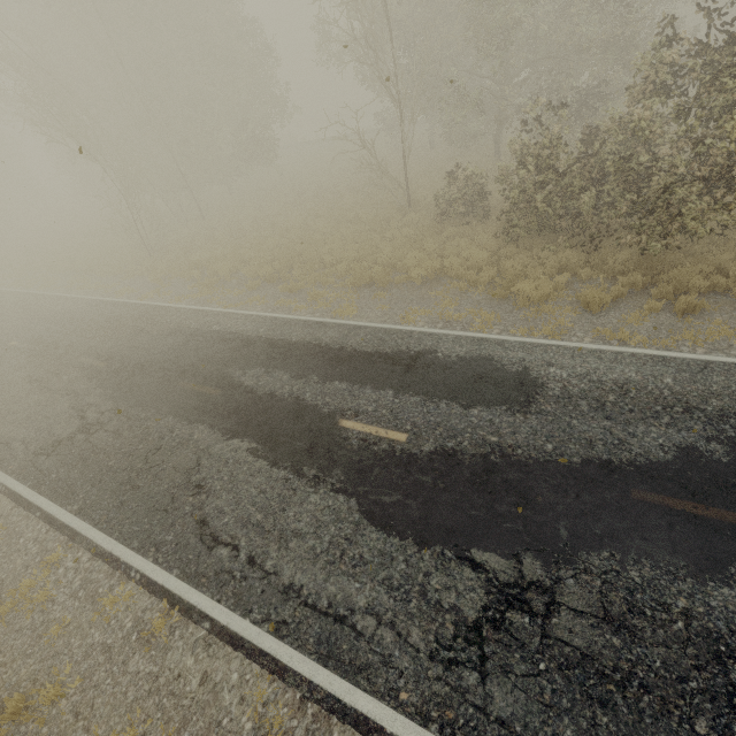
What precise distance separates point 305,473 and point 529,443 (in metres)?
3.98

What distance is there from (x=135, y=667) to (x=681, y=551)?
7.42m

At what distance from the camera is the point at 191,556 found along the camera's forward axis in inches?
236

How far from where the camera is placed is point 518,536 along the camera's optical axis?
516 cm

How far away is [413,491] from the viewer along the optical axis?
601 centimetres

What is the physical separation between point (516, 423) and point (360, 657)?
433cm

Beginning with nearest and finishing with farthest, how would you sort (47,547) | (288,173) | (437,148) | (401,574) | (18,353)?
1. (401,574)
2. (47,547)
3. (18,353)
4. (437,148)
5. (288,173)

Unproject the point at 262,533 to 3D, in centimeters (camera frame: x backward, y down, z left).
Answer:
(-602, 270, 172)

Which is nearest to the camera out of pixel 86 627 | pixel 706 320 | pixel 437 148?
pixel 86 627

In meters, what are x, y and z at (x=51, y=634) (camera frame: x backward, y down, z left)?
(-5.66, 4.10, 4.88)

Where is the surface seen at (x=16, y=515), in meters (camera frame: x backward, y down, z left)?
(-7.62, 3.06, 7.28)

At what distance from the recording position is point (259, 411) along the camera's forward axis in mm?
8273

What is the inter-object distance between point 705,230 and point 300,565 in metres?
10.9

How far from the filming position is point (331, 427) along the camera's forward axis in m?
7.46

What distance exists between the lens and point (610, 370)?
286 inches

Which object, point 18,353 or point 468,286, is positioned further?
point 18,353

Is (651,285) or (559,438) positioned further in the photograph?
(651,285)

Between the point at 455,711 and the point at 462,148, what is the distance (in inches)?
1037

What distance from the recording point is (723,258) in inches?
368

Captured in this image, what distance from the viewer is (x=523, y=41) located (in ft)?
54.6

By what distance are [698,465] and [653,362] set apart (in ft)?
8.18

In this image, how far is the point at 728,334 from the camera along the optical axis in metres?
7.62

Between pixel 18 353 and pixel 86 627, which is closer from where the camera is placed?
pixel 86 627
